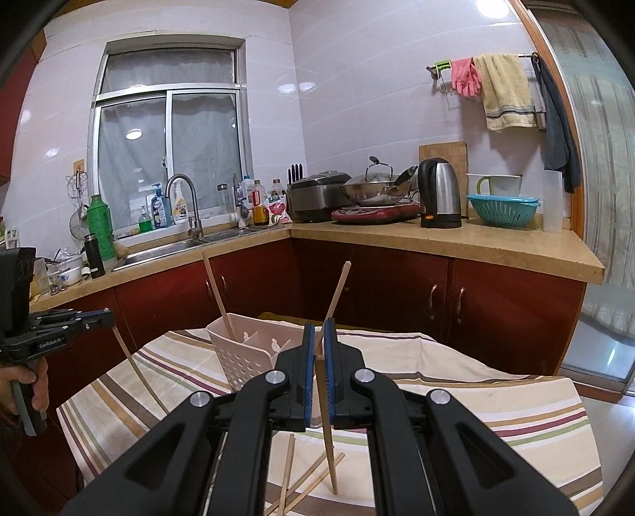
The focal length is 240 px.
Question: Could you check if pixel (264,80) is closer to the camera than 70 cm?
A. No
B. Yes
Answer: A

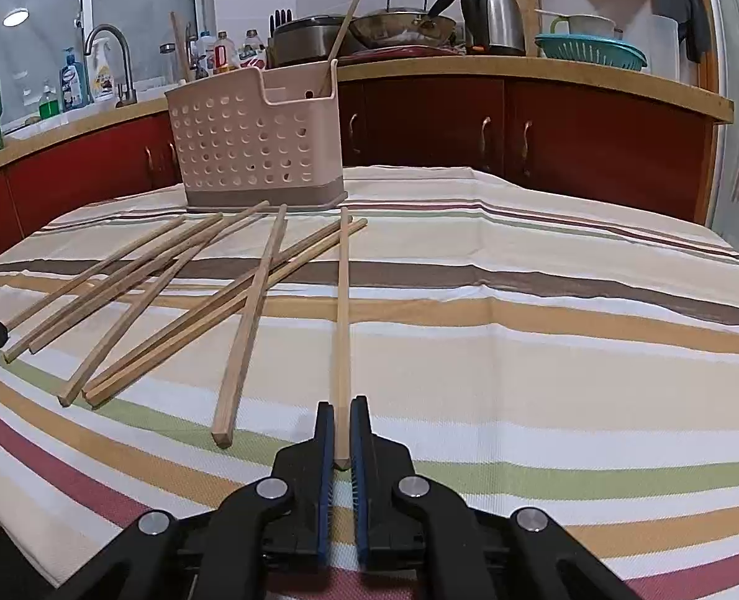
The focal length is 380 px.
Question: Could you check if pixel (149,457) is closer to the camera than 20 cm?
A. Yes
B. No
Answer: A

